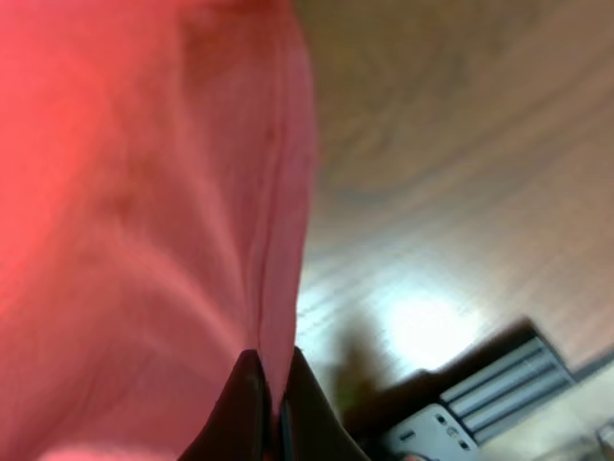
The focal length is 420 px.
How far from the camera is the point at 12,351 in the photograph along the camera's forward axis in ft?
1.031

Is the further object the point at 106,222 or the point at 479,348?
the point at 479,348

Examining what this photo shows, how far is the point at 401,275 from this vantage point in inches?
15.16

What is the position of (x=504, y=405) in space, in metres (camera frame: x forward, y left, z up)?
(0.392, -0.178, -0.158)

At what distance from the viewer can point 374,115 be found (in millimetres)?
347

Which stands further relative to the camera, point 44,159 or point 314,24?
point 314,24

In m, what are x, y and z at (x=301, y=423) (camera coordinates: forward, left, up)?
(0.064, 0.001, -0.030)

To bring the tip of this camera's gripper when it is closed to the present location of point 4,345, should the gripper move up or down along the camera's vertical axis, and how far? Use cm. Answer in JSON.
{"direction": "down", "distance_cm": 5.9}

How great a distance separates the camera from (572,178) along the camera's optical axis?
0.355 metres

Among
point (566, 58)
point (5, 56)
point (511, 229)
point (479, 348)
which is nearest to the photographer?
point (5, 56)

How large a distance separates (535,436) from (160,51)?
1.645 metres

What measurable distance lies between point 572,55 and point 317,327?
30.4 cm

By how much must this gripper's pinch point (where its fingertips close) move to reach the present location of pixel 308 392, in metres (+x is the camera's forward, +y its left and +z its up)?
(-0.020, -0.009, 0.005)

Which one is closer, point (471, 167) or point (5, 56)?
point (5, 56)

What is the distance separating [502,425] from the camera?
398mm

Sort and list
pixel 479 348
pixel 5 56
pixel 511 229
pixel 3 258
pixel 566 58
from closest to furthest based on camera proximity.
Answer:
pixel 5 56 < pixel 3 258 < pixel 566 58 < pixel 511 229 < pixel 479 348

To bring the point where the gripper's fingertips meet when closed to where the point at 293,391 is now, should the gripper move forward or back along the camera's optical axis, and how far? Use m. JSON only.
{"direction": "back", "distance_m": 0.021}

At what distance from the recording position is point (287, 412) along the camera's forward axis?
0.220 ft

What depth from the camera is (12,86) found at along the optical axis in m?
0.264

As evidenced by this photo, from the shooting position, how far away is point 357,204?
0.369 m

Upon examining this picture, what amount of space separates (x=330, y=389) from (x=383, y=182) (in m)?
0.214

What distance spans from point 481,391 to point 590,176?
8.07 inches

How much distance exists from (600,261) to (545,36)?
7.53 inches

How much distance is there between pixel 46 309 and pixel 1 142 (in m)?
0.130

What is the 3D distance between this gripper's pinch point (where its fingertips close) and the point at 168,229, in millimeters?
223

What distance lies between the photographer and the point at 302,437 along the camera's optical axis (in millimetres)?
61

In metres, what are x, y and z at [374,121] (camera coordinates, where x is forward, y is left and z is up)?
(0.348, -0.055, 0.090)
